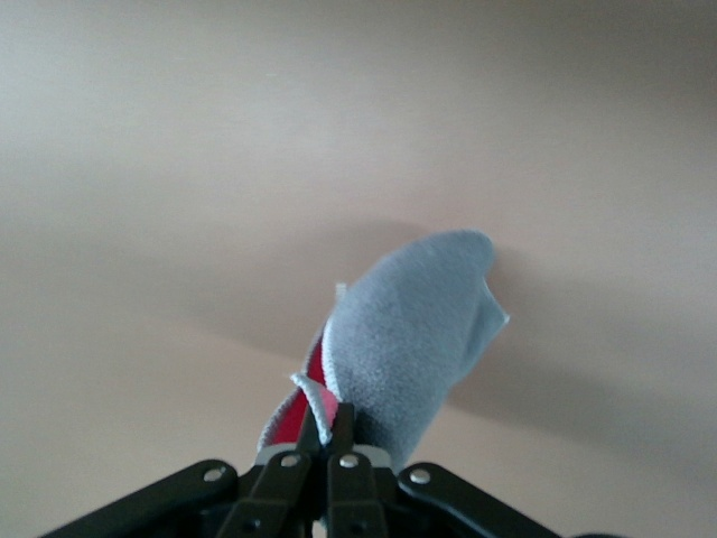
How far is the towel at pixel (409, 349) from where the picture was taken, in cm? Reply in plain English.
Somewhere near 17.5 cm.

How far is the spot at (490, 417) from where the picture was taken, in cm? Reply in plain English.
Somewhere near 39.2 cm.

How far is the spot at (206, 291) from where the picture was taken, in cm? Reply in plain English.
Somewhere near 43.6 cm.

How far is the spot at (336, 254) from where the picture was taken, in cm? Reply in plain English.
Somewhere near 40.3 cm.

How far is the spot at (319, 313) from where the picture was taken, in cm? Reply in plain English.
Somewhere near 41.4 cm.

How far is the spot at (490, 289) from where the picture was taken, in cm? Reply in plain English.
Somewhere near 37.8 cm.

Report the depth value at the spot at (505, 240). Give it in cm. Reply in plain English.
Approximately 36.9 cm.

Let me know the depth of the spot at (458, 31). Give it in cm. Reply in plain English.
Estimated at 35.6 cm.

